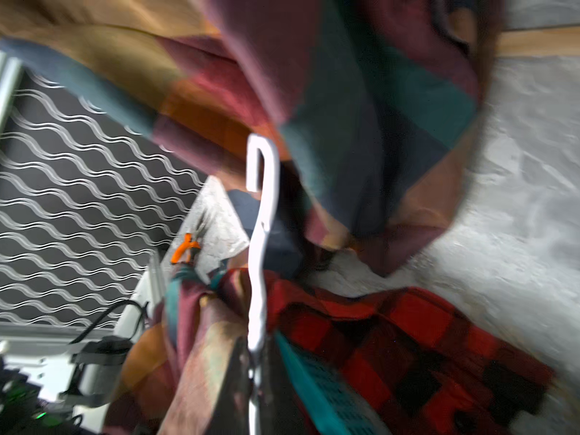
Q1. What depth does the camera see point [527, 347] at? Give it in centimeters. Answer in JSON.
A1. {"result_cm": 17.7}

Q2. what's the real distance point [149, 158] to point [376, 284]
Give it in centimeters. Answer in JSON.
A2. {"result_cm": 54.7}

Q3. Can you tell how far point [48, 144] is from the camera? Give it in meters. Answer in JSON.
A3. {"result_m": 0.426}

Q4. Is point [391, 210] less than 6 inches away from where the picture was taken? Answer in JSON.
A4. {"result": false}

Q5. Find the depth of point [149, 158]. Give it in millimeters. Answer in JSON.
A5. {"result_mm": 543}

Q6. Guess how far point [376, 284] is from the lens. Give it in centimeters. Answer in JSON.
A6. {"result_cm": 24.7}

